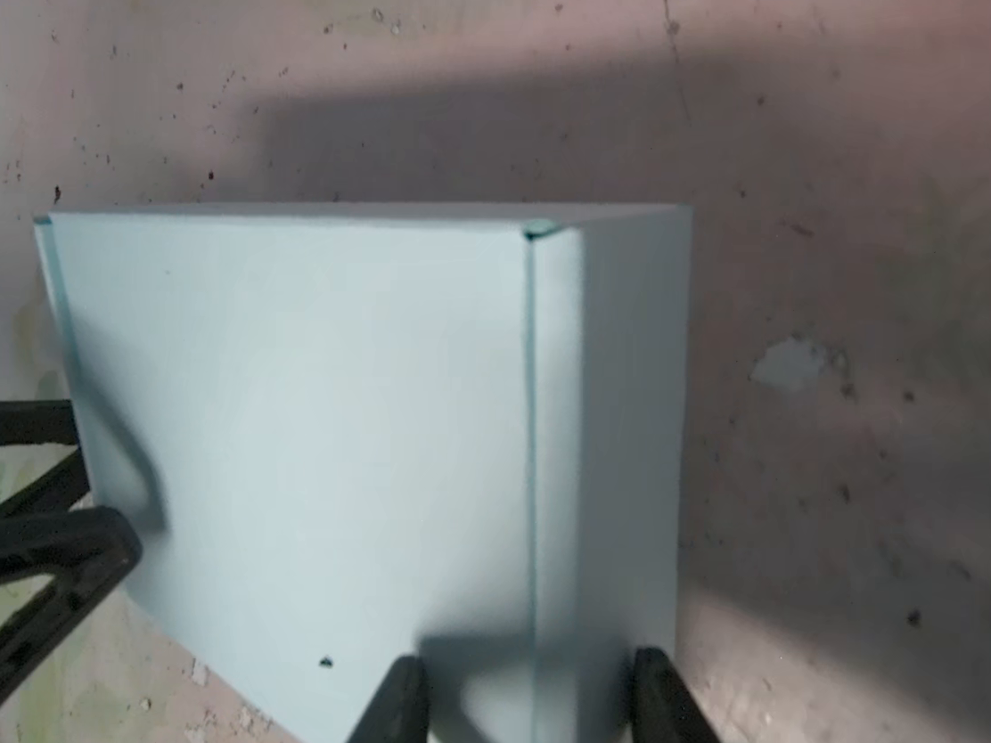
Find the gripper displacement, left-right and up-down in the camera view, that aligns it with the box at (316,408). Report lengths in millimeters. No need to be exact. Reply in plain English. Depth aside, aligning with the box at (316,408) needs a move of 33 mm to the left and 31 mm up.
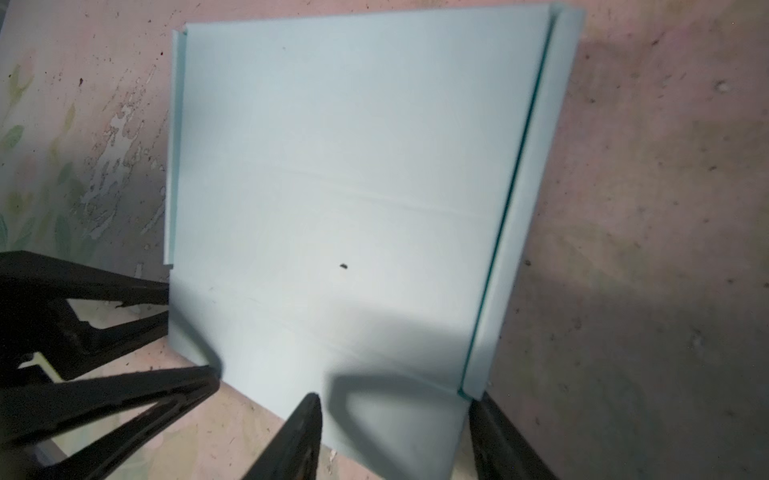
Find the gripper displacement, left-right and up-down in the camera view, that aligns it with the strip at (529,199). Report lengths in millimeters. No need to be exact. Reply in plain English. Depth aside, aligning with the strip at (529,199) needs a move of 38 mm to the right and 67 mm up.
